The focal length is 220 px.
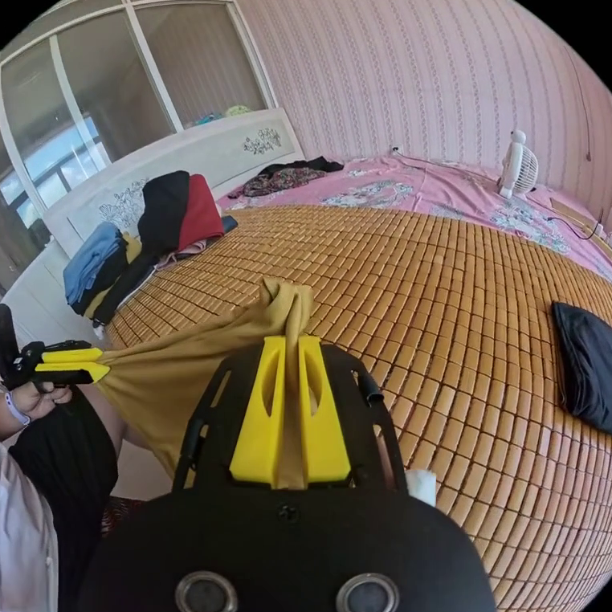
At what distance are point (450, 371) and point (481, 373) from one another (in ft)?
0.154

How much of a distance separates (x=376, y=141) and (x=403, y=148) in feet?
0.652

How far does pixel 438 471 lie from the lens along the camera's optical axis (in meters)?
0.173

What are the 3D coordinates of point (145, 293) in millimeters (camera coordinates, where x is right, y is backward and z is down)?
(-527, -631, -56)

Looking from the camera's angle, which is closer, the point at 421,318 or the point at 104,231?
the point at 421,318

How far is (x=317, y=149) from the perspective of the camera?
161.8cm

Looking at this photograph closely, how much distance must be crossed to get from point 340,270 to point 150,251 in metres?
0.645

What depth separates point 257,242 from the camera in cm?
65.2

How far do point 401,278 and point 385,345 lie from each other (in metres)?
0.163

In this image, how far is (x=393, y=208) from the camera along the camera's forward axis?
65.7 cm

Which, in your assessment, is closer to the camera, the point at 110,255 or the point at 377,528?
the point at 377,528

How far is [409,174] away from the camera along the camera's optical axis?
37.10 inches

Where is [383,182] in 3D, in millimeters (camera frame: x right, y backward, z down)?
(342, -890, -544)

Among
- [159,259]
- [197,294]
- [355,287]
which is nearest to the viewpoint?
[355,287]

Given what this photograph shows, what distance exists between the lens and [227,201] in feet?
3.940

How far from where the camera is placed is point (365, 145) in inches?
55.91

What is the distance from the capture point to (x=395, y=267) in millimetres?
437

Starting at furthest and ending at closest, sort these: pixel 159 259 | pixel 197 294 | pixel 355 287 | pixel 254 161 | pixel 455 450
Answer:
pixel 254 161
pixel 159 259
pixel 197 294
pixel 355 287
pixel 455 450

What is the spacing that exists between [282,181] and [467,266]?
1009 millimetres

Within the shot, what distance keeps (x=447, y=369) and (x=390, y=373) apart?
79 millimetres

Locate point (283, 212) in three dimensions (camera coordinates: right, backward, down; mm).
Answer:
(-78, -802, -348)

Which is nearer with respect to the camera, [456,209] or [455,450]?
[455,450]

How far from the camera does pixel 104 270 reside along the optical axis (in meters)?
0.523
